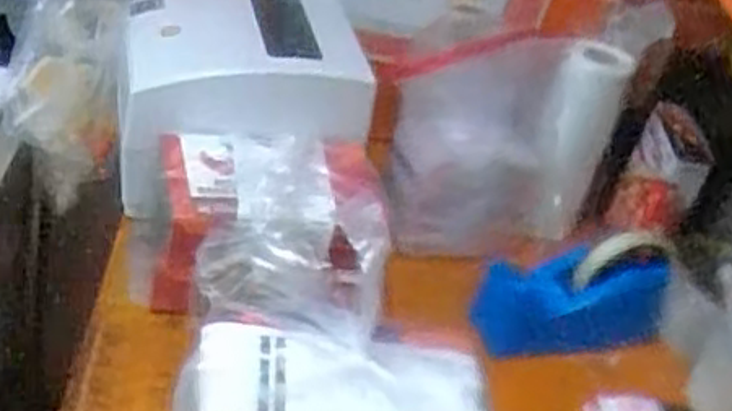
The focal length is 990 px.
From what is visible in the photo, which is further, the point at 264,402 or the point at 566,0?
the point at 566,0

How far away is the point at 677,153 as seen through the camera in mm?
962

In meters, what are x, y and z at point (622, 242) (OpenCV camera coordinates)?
(0.216, 0.031, 0.873)

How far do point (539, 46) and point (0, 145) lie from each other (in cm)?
51.5

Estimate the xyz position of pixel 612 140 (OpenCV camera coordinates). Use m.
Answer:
(0.234, -0.063, 0.981)

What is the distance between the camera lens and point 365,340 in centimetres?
64.2

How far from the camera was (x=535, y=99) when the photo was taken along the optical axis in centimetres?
92.5

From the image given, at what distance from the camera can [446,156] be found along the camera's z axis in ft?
3.038

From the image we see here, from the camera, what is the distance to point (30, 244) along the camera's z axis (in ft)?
3.688

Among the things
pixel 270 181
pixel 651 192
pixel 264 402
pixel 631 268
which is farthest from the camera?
pixel 651 192

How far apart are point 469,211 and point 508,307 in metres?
0.111

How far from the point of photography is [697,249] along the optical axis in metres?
1.008

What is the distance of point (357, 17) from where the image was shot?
1140 mm

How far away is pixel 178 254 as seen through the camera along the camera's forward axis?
0.766m

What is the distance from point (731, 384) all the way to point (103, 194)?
2.099ft

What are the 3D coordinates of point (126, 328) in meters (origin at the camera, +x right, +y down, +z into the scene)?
(-0.196, 0.101, 0.795)

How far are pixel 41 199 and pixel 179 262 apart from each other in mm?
371

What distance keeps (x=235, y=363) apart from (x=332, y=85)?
0.352 meters

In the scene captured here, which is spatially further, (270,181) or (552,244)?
(552,244)

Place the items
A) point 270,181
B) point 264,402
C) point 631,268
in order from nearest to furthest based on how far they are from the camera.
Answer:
point 264,402 → point 270,181 → point 631,268

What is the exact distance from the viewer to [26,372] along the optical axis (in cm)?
124.1

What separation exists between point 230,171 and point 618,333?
37.7 centimetres
